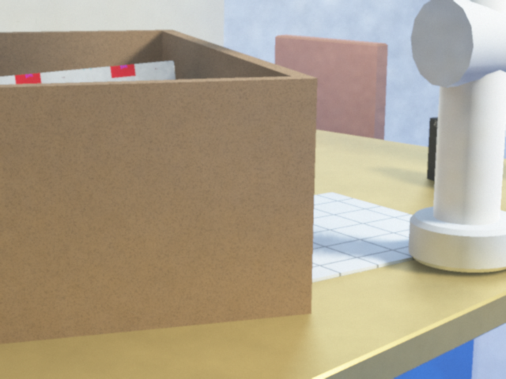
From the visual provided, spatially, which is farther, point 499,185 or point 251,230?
point 499,185

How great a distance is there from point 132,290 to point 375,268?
242mm

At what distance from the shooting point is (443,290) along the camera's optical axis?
872 mm

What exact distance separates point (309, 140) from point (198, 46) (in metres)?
0.258

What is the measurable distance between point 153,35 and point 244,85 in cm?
38.7

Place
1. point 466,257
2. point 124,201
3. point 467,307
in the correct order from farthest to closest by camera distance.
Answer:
point 466,257 > point 467,307 > point 124,201

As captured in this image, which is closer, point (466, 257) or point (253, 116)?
point (253, 116)

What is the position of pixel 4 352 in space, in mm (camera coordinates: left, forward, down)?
(161, 733, 105)

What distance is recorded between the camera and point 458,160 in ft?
2.988

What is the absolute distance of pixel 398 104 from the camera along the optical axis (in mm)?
3851

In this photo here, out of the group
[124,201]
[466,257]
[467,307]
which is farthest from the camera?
[466,257]

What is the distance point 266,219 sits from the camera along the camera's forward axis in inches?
31.06

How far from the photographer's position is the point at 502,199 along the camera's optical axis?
1.178m

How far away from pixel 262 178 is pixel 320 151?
0.644 metres

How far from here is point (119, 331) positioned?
77.2cm

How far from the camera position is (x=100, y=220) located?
0.751m

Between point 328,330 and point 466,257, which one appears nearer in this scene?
point 328,330

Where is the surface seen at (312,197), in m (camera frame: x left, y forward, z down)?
(-0.042, 0.796, 0.006)

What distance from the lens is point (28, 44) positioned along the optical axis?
1093mm

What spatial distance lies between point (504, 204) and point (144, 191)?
518 mm

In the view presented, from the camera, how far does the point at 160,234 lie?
2.515 ft

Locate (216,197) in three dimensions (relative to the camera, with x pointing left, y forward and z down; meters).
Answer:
(0.025, 0.774, 0.006)

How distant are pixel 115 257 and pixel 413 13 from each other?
3.159 metres
